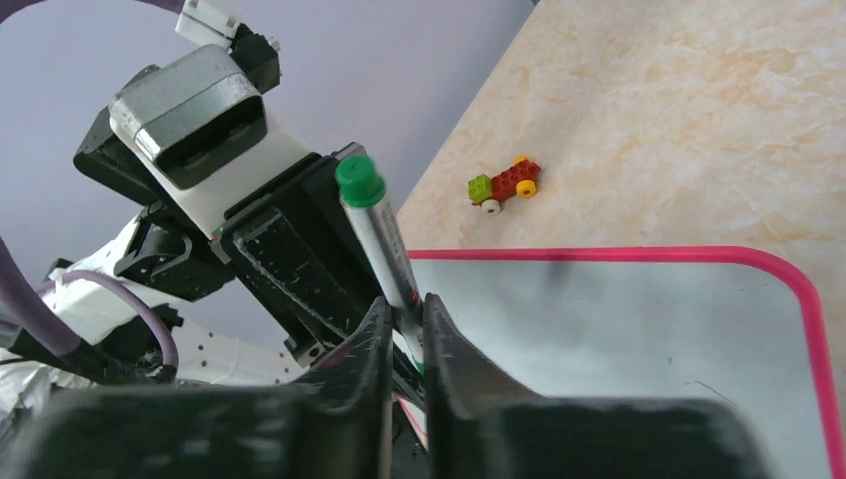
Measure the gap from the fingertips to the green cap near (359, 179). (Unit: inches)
2.5
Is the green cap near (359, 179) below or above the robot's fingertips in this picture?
above
